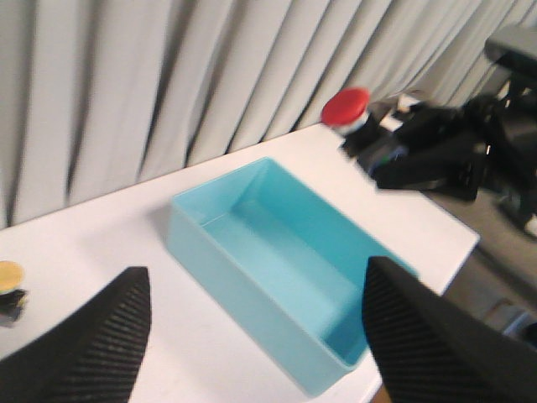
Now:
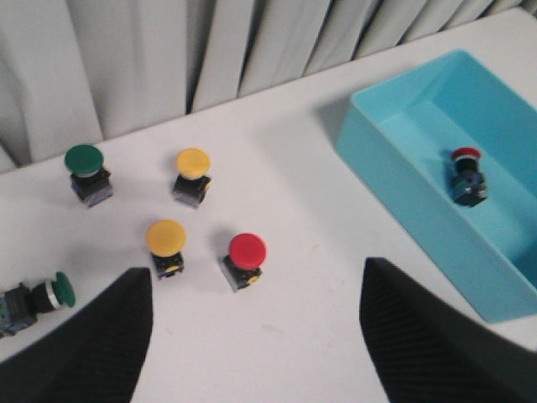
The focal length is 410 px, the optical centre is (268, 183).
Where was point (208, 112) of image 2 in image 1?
[30, 224]
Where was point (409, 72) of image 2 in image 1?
[225, 177]
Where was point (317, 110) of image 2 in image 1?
[149, 214]
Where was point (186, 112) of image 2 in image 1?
[6, 226]
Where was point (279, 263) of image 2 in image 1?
hidden
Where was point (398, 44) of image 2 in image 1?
[225, 153]
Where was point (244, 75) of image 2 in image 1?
[71, 184]
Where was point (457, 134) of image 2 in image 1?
[277, 227]
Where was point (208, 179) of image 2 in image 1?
[22, 292]
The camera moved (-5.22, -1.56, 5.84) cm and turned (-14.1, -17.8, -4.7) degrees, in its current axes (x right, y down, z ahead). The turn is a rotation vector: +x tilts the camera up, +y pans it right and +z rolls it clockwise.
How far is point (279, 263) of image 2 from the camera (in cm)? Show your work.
In image 1: hidden, so can't triangulate
Depth ≈ 49.4 cm
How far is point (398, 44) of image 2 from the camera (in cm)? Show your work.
In image 1: (225, 153)
Lens distortion: small
Without the rotation = (225, 153) rotated by (14.1, 17.8, 4.7) degrees = (363, 47)
Disparity in x = 363 − 398 = -35 px
Pixels from centre = 363 − 268 = 95 px
Depth = (focal length × move right − pixels from centre × move ahead) ÷ disparity = (410 × (-5.22) − 95 × 5.84) ÷ (-35) = (-2140.2 − 554.8) ÷ (-35) = -2695 ÷ (-35) = 77.0 cm
